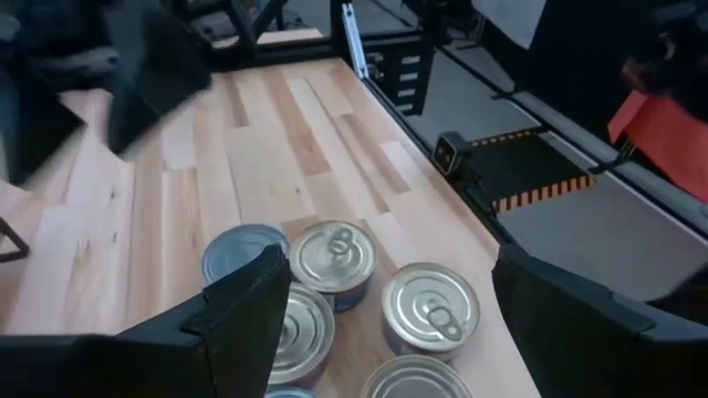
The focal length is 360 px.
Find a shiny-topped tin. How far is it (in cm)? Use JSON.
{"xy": [237, 247], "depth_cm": 36.4}
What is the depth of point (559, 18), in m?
2.178
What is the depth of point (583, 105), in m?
2.148
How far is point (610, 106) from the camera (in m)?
2.001
